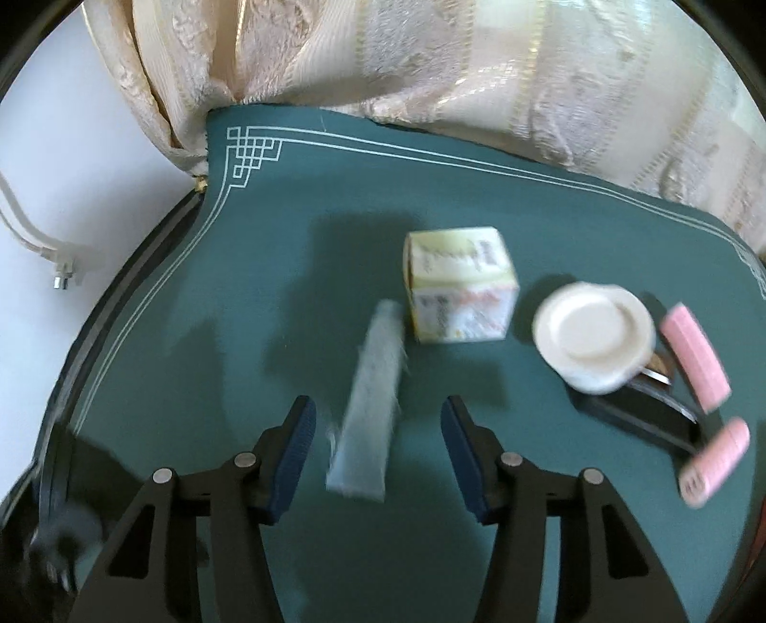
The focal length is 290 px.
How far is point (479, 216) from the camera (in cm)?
21.8
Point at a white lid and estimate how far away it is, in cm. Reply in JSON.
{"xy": [594, 334], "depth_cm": 11.9}
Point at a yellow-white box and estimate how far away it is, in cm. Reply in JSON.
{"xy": [461, 282], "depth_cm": 12.9}
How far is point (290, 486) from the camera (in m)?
0.078
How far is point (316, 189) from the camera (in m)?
0.279
